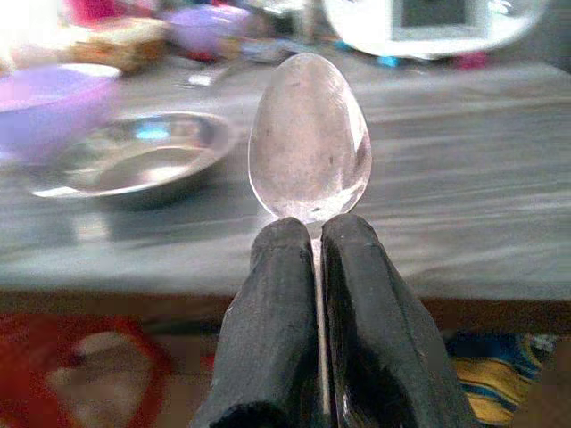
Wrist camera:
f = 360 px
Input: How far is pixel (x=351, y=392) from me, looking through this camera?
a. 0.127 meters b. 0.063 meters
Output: b
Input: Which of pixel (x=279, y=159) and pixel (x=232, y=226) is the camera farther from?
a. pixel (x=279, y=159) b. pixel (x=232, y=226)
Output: b
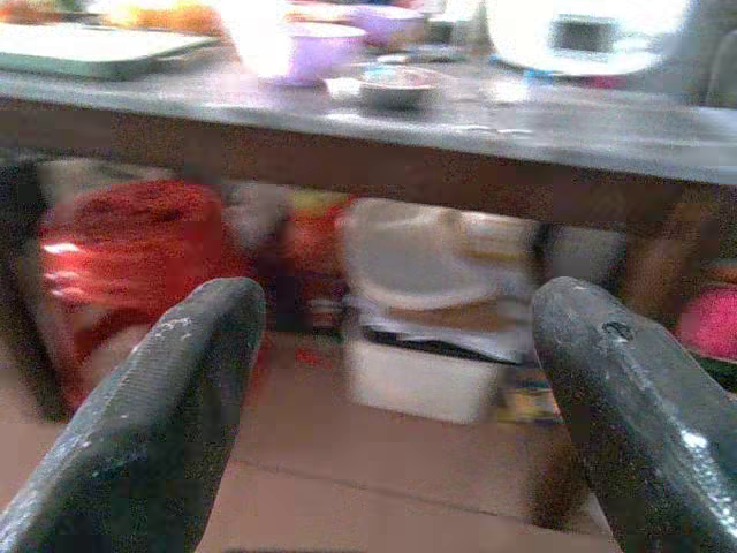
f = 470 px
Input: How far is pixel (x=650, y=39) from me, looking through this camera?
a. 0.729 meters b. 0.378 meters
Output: a
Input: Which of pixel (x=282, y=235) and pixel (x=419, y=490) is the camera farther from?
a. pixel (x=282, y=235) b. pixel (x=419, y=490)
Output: a
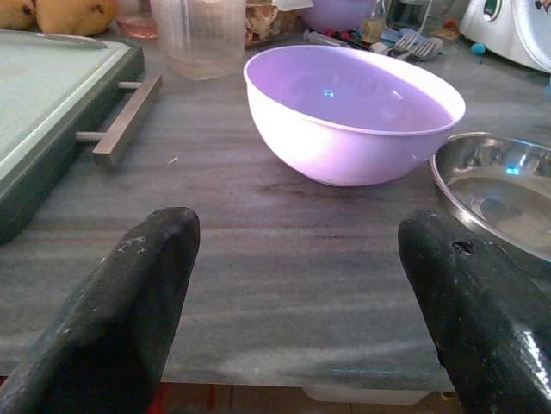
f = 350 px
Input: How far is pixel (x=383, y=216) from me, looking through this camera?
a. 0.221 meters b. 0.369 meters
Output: a
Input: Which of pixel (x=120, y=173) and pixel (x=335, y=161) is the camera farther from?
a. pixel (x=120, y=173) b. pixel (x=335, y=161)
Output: a
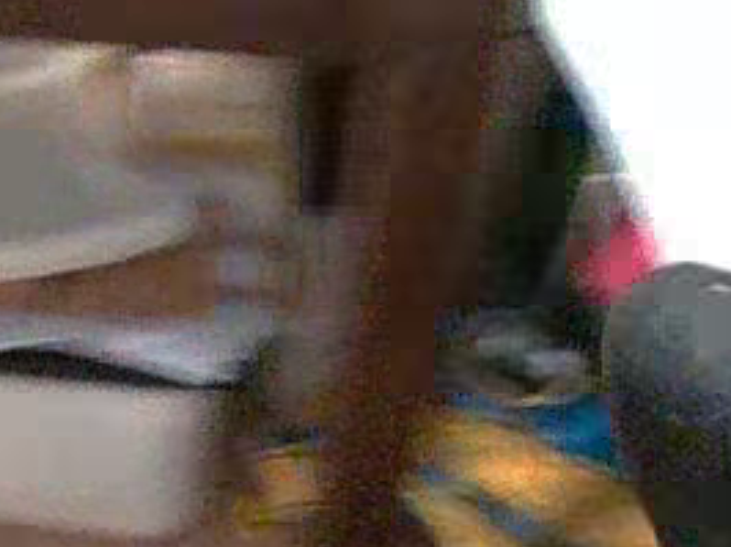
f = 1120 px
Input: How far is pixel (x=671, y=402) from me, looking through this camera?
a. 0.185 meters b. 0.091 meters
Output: b
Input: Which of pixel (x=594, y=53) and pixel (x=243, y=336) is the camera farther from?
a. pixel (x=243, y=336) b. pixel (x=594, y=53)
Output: a
